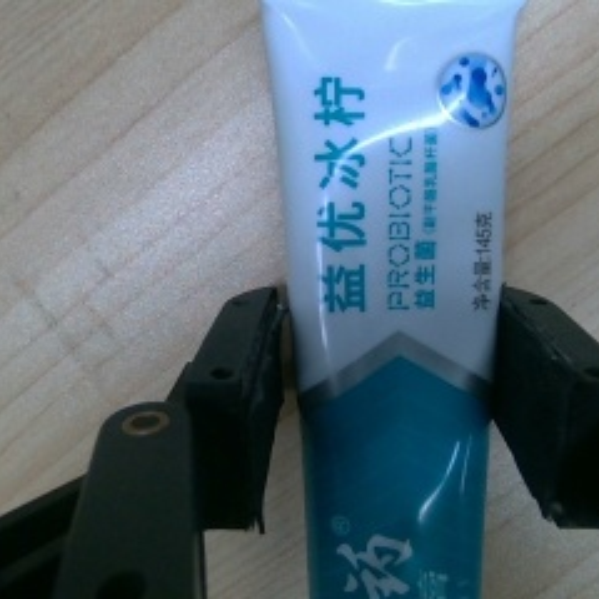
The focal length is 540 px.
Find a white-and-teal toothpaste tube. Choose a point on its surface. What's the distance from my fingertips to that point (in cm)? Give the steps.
Where the fingertips would meet: at (373, 335), depth ~ 11.4 cm
White-and-teal toothpaste tube: at (390, 68), depth ~ 7.5 cm
Forward = object depth - fingertip depth = 7.5 - 11.4 = -3.9 cm
Right of the fingertips ~ -0.1 cm
Down from the fingertips ~ -3.9 cm
Total distance = sqrt(forward**2 + right**2 + down**2) = sqrt((-3.9)**2 + (-0.1)**2 + (-3.9)**2) = 5.5 cm
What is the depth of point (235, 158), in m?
0.105
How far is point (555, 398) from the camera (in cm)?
7.1
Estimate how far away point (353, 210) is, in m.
0.077
